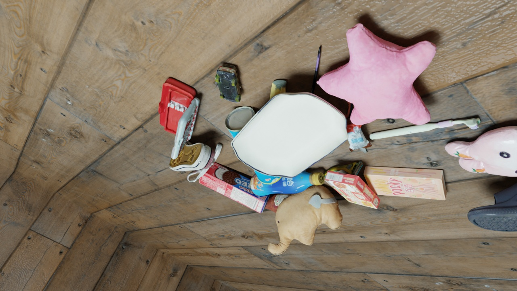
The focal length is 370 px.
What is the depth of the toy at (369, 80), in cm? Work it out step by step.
Opposite edges: (317, 83), (436, 48)
Real size across the line of sight ≈ 18.8 cm
Size in pixels = √((436 - 317)² + (83 - 48)²) = 124 px
Distance from the camera = focal length × real size / size in pixels = 370 × 18.8 / 124 = 56.1 cm
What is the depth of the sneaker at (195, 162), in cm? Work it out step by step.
Opposite edges: (221, 143), (186, 179)
Real size across the line of sight ≈ 13.2 cm
Size in pixels = √((221 - 186)² + (179 - 143)²) = 50 px
Distance from the camera = focal length × real size / size in pixels = 370 × 13.2 / 50 = 97.7 cm
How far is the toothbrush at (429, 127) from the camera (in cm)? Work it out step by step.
Opposite edges: (370, 134), (480, 122)
Real size across the line of sight ≈ 19.5 cm
Size in pixels = √((480 - 370)² + (134 - 122)²) = 111 px
Distance from the camera = focal length × real size / size in pixels = 370 × 19.5 / 111 = 65.0 cm
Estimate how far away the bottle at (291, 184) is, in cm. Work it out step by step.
Opposite edges: (249, 182), (323, 183)
Real size across the line of sight ≈ 19.0 cm
Size in pixels = √((323 - 249)² + (183 - 182)²) = 74 px
Distance from the camera = focal length × real size / size in pixels = 370 × 19.0 / 74 = 95.0 cm
